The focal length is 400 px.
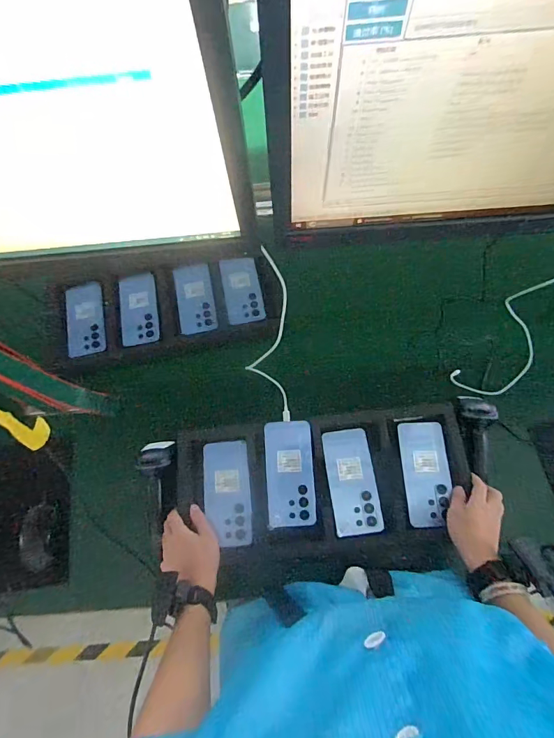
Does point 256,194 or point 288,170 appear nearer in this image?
point 288,170

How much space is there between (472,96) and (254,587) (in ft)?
2.133

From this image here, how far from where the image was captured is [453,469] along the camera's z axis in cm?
67.3

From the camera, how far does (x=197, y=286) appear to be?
2.798 ft

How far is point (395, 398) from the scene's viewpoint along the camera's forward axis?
70.5 centimetres

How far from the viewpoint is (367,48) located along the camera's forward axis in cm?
21.8

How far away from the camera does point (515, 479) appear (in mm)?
731

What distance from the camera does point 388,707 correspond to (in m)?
0.267

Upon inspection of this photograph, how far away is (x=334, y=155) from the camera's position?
289mm

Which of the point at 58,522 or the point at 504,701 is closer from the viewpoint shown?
the point at 504,701

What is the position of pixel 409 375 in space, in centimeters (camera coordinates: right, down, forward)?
(23.7, 1.2, 71.1)

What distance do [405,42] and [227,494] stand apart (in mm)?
617

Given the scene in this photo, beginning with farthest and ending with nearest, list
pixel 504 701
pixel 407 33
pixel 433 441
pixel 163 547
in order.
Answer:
pixel 433 441 > pixel 163 547 > pixel 504 701 > pixel 407 33

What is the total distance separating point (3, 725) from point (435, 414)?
5.248 feet

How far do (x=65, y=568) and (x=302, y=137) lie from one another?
740mm

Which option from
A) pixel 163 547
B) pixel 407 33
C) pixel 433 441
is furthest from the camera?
pixel 433 441

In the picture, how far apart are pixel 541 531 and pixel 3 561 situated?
3.018ft

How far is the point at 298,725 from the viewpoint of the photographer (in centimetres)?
27.6

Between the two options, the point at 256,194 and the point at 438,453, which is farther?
the point at 438,453

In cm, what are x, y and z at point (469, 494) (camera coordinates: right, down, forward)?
(30.7, 20.0, 63.7)

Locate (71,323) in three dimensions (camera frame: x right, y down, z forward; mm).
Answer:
(-419, -93, 814)

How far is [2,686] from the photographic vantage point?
1.228 metres

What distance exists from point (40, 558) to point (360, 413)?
0.600 meters
